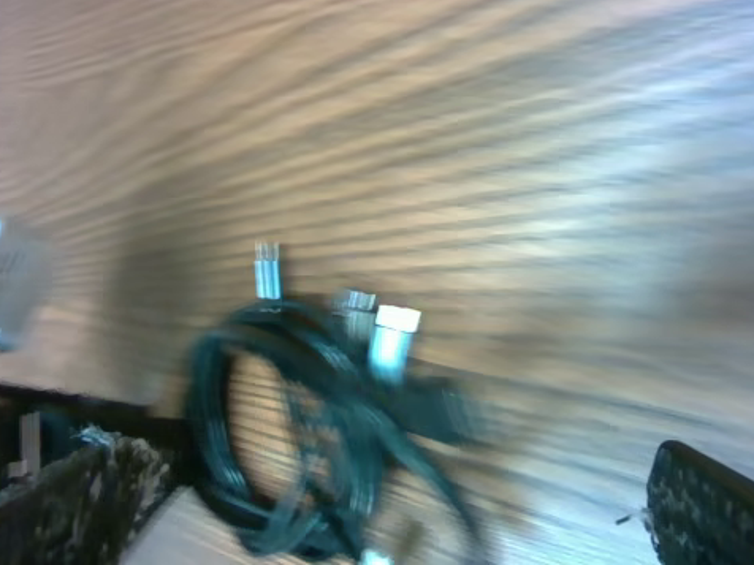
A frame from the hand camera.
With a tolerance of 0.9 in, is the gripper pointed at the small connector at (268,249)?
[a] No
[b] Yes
[a]
